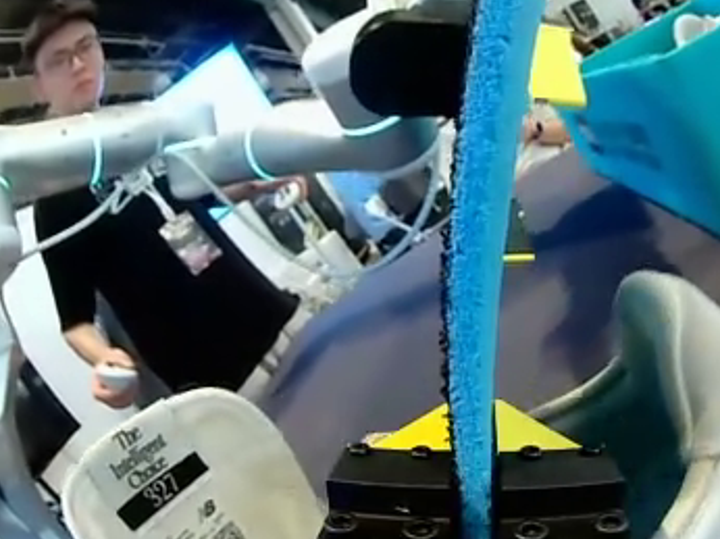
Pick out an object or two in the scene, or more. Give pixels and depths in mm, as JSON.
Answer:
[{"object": "shoe", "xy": [708, 438], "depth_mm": 60}, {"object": "insole", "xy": [487, 148], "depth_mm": 56}]

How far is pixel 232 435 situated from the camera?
132 mm

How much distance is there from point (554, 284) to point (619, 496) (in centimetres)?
33.4

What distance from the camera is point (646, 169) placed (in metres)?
0.316

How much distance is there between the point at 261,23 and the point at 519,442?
299.65 inches

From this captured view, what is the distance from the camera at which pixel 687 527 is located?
0.179 feet

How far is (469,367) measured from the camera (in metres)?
0.068

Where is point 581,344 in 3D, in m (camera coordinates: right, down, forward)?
(0.151, 0.054, 0.273)

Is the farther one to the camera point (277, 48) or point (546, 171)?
point (277, 48)

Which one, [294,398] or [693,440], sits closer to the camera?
[693,440]

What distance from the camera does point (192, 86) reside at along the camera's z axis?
178.0cm

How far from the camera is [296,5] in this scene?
622.0cm

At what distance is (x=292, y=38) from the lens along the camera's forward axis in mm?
6403

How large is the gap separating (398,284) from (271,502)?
0.618 m

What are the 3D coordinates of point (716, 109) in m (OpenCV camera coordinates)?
(0.209, -0.098, 0.185)

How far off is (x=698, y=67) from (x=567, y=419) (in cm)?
22.2

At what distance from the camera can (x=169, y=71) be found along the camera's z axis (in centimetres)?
610.3

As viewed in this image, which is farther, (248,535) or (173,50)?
(173,50)
